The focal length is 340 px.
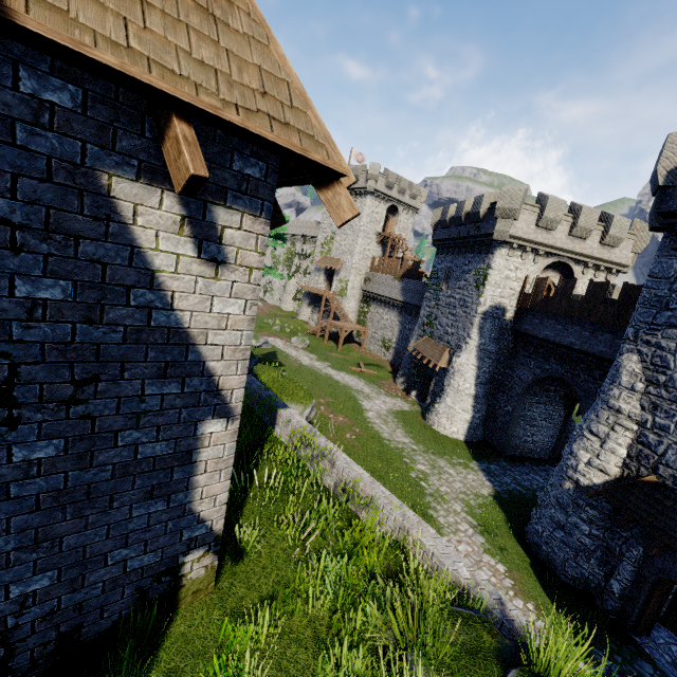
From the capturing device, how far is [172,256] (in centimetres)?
333

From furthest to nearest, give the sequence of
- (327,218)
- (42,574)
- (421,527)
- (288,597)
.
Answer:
(327,218) > (421,527) > (288,597) > (42,574)

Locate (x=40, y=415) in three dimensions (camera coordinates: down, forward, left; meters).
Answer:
(0.69, 3.04, 2.67)

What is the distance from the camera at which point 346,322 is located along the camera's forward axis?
45031mm

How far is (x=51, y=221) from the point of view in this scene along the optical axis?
2.72 metres

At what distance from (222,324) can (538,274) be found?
25.0 meters

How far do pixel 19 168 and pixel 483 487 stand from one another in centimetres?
2154

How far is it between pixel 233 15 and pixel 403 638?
7763 millimetres

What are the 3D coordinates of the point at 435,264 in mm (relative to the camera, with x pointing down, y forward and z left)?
(-6818, 31391, -8976)

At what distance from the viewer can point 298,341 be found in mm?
40875

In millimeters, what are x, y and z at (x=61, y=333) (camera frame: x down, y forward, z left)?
(-42, 2967, 2424)

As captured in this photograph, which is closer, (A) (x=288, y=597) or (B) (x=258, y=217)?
(B) (x=258, y=217)

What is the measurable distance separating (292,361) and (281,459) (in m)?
26.0

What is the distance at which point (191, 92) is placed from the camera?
2.66 metres

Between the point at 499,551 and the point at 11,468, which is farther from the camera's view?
the point at 499,551

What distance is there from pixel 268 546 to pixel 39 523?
366cm

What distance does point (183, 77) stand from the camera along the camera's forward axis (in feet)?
8.79

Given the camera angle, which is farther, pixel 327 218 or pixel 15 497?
pixel 327 218

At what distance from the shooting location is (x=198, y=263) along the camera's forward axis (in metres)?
3.50

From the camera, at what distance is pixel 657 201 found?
1255 centimetres

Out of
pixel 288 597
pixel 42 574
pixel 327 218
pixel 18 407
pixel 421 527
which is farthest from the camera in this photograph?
pixel 327 218

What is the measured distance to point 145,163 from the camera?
2.99 m

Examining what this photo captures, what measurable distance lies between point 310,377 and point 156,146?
92.8ft
